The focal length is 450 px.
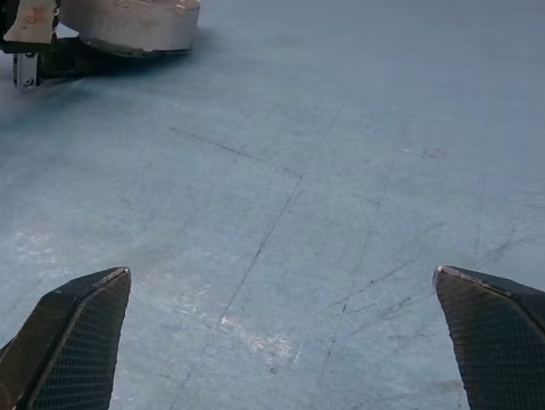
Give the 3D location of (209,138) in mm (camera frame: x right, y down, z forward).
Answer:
(-38, -40, 274)

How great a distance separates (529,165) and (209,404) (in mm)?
212

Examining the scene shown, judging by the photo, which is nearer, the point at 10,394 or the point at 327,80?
the point at 10,394

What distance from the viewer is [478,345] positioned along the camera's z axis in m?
0.087

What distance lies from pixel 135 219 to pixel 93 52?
6.65 inches

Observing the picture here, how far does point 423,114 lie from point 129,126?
0.188 m

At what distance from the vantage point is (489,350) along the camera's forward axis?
8.3cm

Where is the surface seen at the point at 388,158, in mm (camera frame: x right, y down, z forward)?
(64, -25, 259)

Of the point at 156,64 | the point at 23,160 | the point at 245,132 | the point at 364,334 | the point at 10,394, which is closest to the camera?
the point at 10,394

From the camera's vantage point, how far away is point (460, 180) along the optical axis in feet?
0.790

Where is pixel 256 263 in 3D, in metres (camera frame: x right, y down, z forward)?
(-0.007, 0.025, 0.192)

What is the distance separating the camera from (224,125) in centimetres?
28.5

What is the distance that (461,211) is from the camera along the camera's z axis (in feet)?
0.722

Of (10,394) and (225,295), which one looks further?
(225,295)

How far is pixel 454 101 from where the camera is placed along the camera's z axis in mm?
316

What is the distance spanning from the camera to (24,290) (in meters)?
0.175

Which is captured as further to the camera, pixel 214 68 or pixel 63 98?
pixel 214 68

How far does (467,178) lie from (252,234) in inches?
4.68

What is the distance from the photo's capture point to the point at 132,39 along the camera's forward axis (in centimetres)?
31.1

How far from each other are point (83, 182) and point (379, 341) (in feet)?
0.549

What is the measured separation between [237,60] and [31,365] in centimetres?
32.2

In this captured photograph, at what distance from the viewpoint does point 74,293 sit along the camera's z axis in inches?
2.97

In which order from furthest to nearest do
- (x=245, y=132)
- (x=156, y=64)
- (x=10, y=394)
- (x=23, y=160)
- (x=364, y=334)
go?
1. (x=156, y=64)
2. (x=245, y=132)
3. (x=23, y=160)
4. (x=364, y=334)
5. (x=10, y=394)
